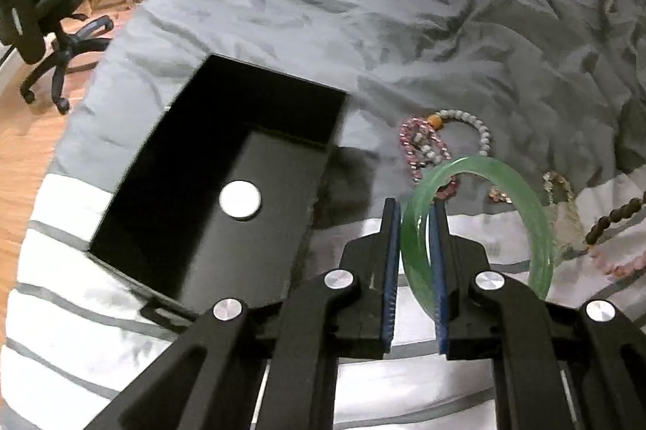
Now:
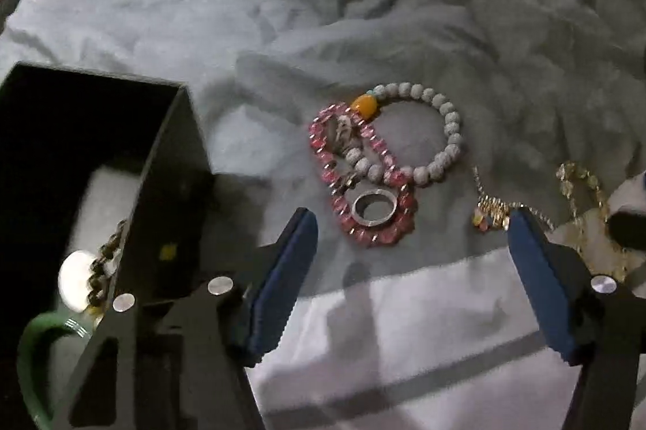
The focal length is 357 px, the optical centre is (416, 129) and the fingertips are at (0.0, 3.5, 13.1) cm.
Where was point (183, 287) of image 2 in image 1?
[321, 211]
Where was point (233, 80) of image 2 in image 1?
[355, 94]
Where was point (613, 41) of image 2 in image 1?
[598, 99]
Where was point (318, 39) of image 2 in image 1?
[406, 74]
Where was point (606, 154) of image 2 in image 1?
[577, 170]
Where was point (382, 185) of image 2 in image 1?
[441, 167]
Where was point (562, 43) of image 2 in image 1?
[561, 97]
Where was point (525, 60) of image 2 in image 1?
[536, 104]
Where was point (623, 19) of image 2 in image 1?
[611, 83]
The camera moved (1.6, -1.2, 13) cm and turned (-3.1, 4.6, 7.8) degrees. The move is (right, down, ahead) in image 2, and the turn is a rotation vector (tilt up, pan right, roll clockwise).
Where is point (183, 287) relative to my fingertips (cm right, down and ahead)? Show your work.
In image 1: (321, 211)
Lens distortion: too large to triangulate
Estimated depth ≈ 11.2 cm
Right of the camera ≈ -9.5 cm
Down from the camera ≈ 6.5 cm
Offset = (right, down, depth) − fingertips = (-9.5, 6.5, 11.2) − (0.0, 3.5, 13.1) = (-9.5, 3.0, -1.9) cm
If I closed now, would that point be between the fingertips? no
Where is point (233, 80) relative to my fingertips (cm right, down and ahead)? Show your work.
In image 1: (355, 94)
Lens distortion: too large to triangulate
Estimated depth ≈ 17.6 cm
Right of the camera ≈ -10.0 cm
Down from the camera ≈ -2.6 cm
Offset = (right, down, depth) − fingertips = (-10.0, -2.6, 17.6) − (0.0, 3.5, 13.1) = (-10.0, -6.1, 4.5) cm
If I closed now, would that point be between the fingertips? no
